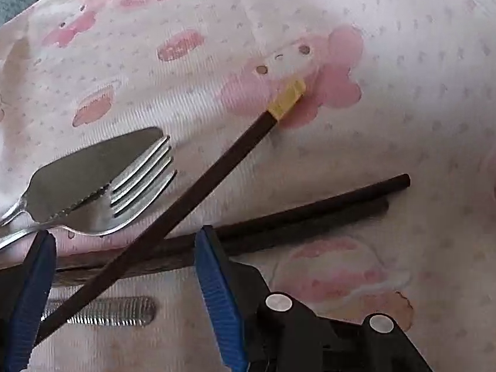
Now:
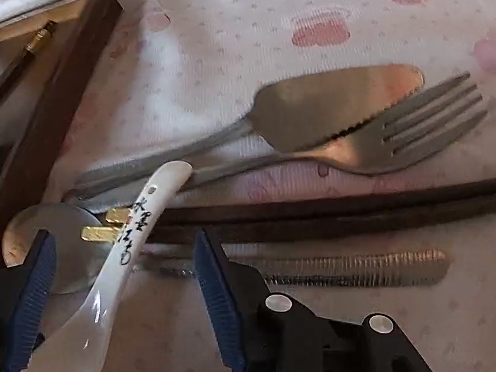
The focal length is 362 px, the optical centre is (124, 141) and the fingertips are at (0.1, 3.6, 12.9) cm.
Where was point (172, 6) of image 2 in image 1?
[8, 100]
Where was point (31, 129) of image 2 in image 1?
out of view
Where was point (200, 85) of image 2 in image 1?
[11, 171]
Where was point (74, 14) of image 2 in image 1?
out of view
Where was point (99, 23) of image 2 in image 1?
out of view
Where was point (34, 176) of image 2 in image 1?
out of view
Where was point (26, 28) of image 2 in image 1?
out of view
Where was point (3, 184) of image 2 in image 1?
out of view
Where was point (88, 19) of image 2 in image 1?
out of view
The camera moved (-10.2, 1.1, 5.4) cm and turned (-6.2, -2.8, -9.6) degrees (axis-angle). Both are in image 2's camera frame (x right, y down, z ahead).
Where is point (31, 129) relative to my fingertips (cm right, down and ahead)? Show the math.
In image 1: out of view, so can't triangulate
Depth: about 19.5 cm
Right of the camera = (x - centre x) * depth / focal length = (31 - 124) * 19.5 / 362 = -5.0 cm
Down from the camera = (y - centre y) * depth / focal length = (129 - 141) * 19.5 / 362 = -0.6 cm
Offset = (right, down, depth) - fingertips = (-5.0, -0.6, 19.5) - (0.1, 3.6, 12.9) = (-5.1, -4.2, 6.6) cm
Between the fingers? no
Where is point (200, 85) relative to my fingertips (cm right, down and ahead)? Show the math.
In image 1: (11, 171)
Lens distortion: small
Without the rotation = (11, 171) rotated by (6.2, 2.8, 9.6) degrees = (30, 114)
Parallax in x = 30 - 200 = -170 px
Pixels from centre = 30 - 124 = -94 px
Depth = (focal length * move right - pixels from centre * move ahead) / parallax = (362 * (-10.2) - (-94) * 5.4) / (-170) = (-3692.4 - (-507.6)) / (-170) = -3184.8 / (-170) = 18.7 cm
Right of the camera = (x - centre x) * depth / focal length = (200 - 124) * 18.7 / 362 = 3.9 cm
Down from the camera = (y - centre y) * depth / focal length = (85 - 141) * 18.7 / 362 = -2.9 cm
Offset = (right, down, depth) - fingertips = (3.9, -2.9, 18.7) - (0.1, 3.6, 12.9) = (3.8, -6.5, 5.8) cm
Between the fingers? no
